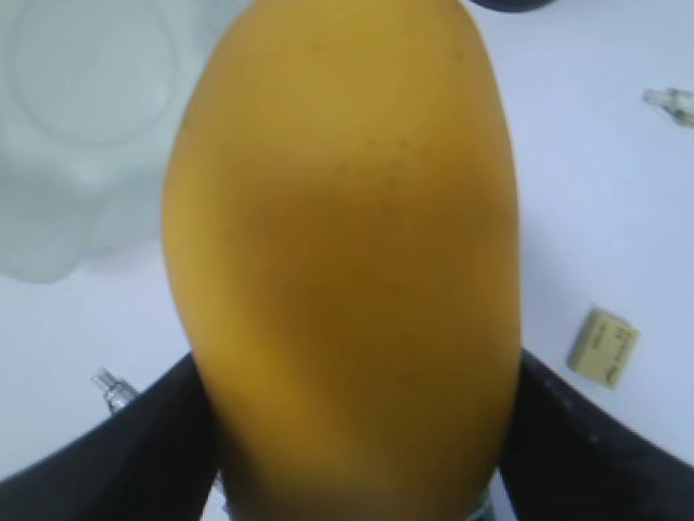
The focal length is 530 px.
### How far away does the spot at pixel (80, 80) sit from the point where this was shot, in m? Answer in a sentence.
Looking through the camera, the spot at pixel (80, 80) is about 0.28 m away.

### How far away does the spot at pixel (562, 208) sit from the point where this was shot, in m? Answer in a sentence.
Looking through the camera, the spot at pixel (562, 208) is about 0.27 m away.

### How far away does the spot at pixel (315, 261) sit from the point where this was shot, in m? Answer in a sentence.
Looking through the camera, the spot at pixel (315, 261) is about 0.07 m away.

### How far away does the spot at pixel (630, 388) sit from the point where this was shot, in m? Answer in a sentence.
Looking through the camera, the spot at pixel (630, 388) is about 0.27 m away.

